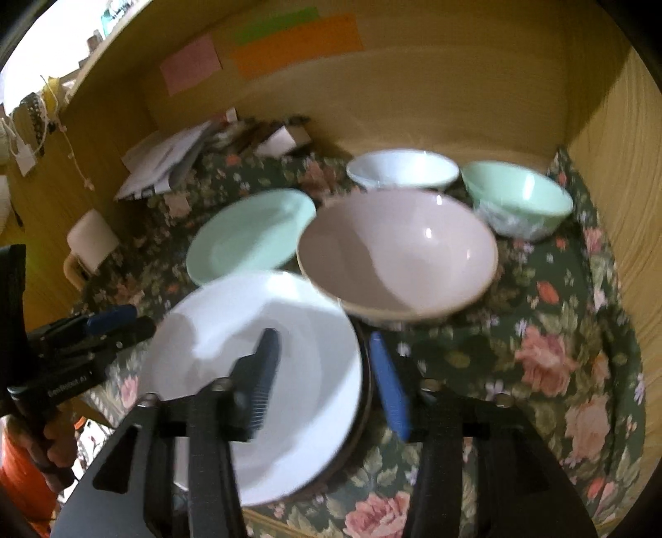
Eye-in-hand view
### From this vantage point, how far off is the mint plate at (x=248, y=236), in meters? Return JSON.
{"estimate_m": 0.336}

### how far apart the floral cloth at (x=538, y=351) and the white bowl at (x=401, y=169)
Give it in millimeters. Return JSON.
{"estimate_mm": 298}

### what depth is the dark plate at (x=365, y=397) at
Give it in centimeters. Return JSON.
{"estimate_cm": 15.1}

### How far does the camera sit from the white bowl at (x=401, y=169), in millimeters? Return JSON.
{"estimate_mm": 341}

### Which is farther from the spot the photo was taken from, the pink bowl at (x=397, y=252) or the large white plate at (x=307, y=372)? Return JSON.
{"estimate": "pink bowl"}

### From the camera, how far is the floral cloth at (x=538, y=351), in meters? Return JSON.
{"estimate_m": 0.139}

